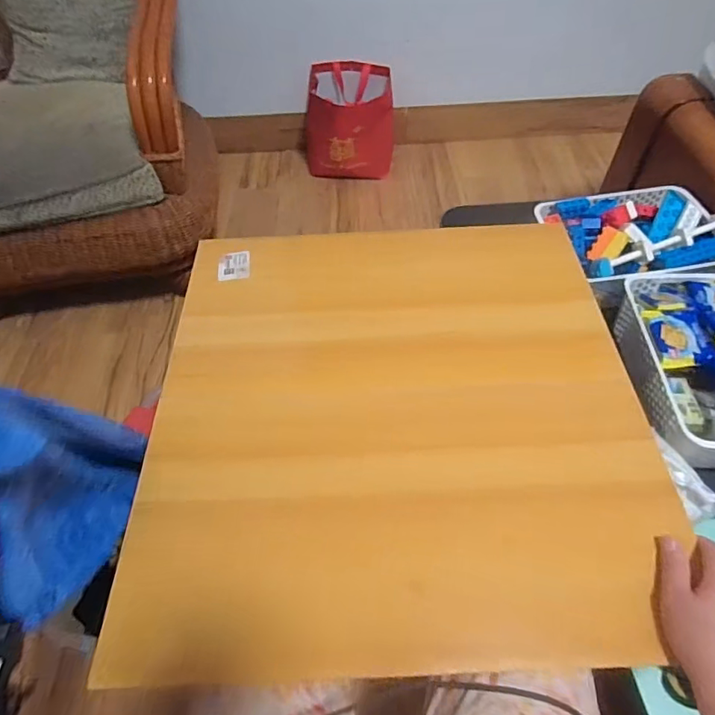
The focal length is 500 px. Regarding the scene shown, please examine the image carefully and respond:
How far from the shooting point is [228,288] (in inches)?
30.54

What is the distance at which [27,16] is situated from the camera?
1220 millimetres

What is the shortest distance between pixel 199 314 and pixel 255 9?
4.433ft

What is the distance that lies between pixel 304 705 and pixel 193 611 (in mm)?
141

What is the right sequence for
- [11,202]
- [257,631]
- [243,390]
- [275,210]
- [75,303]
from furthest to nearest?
1. [275,210]
2. [75,303]
3. [11,202]
4. [243,390]
5. [257,631]

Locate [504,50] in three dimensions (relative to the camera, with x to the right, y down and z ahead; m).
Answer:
(0.606, -1.269, 1.949)

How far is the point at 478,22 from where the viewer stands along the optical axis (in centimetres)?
186.4

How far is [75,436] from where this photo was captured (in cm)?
49.0

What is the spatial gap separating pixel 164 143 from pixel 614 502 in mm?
1058

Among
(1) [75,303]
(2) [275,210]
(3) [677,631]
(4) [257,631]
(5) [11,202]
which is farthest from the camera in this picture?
(2) [275,210]

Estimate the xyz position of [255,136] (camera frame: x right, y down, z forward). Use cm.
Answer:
(-38.0, -82.7, 179.9)

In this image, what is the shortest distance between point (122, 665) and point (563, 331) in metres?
0.665

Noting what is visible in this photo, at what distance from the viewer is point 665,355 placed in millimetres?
744

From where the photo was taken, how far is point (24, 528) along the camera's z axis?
47.9cm

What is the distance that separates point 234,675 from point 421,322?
1.803 feet

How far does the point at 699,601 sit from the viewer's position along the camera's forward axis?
0.480 m

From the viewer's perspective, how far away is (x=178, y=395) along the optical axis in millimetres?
678

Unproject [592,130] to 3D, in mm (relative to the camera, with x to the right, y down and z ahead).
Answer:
(830, -809, 1702)

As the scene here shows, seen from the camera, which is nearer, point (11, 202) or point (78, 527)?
point (78, 527)

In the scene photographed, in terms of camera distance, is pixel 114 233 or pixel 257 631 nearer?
pixel 257 631

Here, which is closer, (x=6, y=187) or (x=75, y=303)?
(x=6, y=187)

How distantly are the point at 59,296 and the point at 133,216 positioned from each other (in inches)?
14.21

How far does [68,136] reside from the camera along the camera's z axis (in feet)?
3.658
